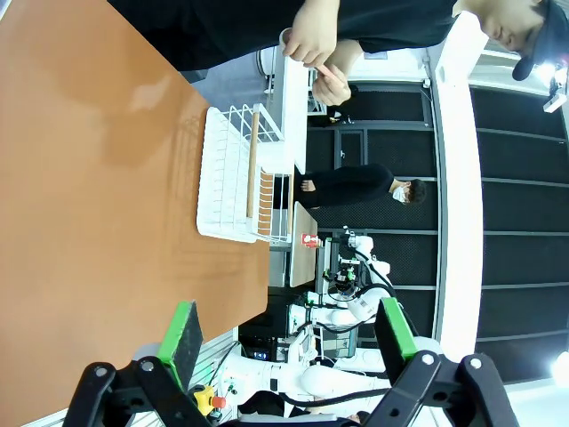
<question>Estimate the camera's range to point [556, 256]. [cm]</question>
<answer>Point [556, 256] sits about 410 cm away.</answer>
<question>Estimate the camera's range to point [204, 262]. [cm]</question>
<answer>Point [204, 262] sits about 75 cm away.</answer>
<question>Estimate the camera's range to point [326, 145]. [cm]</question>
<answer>Point [326, 145] sits about 519 cm away.</answer>
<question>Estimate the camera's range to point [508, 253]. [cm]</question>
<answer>Point [508, 253] sits about 437 cm away.</answer>
